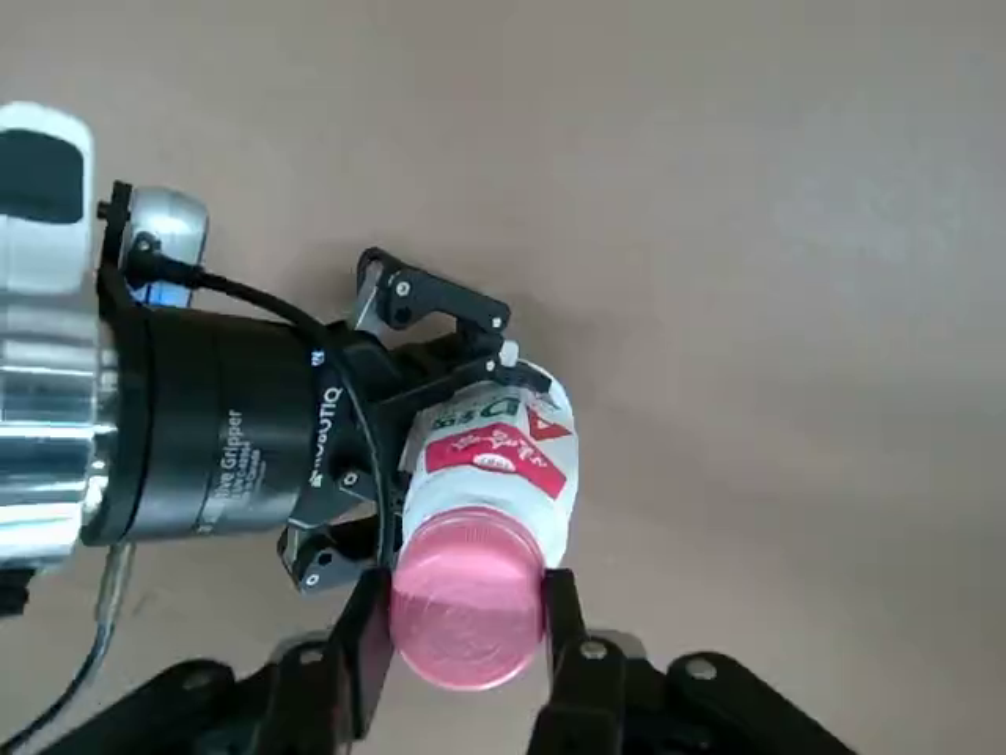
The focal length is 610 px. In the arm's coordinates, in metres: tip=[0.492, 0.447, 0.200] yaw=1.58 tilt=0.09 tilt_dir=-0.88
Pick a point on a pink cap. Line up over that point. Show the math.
Pink cap: pixel (466, 601)
Spot straight below the gripper: (471, 593)
Offset right in the image ≈ 0.000 m
Offset up in the image ≈ 0.003 m
Image right, in the arm's axes = (cos(yaw), sin(yaw)) = (cos(1.58), sin(1.58)) = (-0.009, 1.000)
Image up, in the arm's axes = (-sin(yaw), cos(yaw)) = (-1.000, -0.009)
Move = offset right × image right + offset up × image up = 0.000 × (-0.009, 1.000) + 0.003 × (-1.000, -0.009) = (-0.003, 0.000) m
Target = tip + move = (0.492, 0.447) + (-0.003, 0.000) = (0.489, 0.447) m
Length of the move = √((-0.003)² + 0.000²) = 0.003 m
Lined up to begin with (within 0.02 m)? 0.003 < 0.02, so yes
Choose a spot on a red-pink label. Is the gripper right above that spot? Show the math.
Red-pink label: pixel (497, 447)
Spot straight below the gripper: (471, 593)
Offset right in the image ≈ 0.003 m
Offset up in the image ≈ 0.026 m
Image right, in the arm's axes = (cos(yaw), sin(yaw)) = (cos(1.58), sin(1.58)) = (-0.009, 1.000)
Image up, in the arm's axes = (-sin(yaw), cos(yaw)) = (-1.000, -0.009)
Move = offset right × image right + offset up × image up = 0.003 × (-0.009, 1.000) + 0.026 × (-1.000, -0.009) = (-0.026, 0.003) m
Target = tip + move = (0.492, 0.447) + (-0.026, 0.003) = (0.466, 0.450) m
Length of the move = √((-0.026)² + 0.003²) = 0.026 m
Lined up (within 0.02 m)? 0.026 ≥ 0.02, so no
